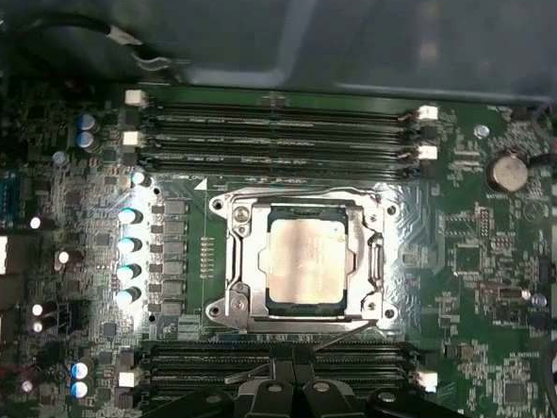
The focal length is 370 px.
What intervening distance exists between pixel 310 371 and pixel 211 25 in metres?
0.139

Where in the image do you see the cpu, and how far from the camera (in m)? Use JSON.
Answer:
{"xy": [303, 262], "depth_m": 0.194}

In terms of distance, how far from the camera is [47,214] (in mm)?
190

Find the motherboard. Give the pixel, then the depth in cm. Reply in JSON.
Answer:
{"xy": [54, 157], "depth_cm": 19.0}

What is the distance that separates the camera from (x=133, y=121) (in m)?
0.179

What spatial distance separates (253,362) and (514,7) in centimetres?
18.7

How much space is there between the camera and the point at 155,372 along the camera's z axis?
0.186 meters

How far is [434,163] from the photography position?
0.702 feet

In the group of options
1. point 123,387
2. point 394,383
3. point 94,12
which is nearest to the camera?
point 94,12

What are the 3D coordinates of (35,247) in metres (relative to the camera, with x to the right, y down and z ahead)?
(-0.125, 0.020, 0.186)

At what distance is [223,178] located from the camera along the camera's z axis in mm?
200

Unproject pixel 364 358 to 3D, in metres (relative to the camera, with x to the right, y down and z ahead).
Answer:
(0.046, 0.081, 0.200)

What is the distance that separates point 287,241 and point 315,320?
1.76 inches

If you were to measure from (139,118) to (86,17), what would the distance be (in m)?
0.048

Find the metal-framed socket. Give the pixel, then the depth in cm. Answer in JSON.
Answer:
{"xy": [237, 214], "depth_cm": 19.4}

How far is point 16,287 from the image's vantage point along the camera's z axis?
0.588 feet

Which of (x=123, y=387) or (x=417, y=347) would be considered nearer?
(x=123, y=387)

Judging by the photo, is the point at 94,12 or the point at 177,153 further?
the point at 177,153

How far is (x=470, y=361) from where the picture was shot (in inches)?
8.21

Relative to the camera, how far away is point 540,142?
220mm
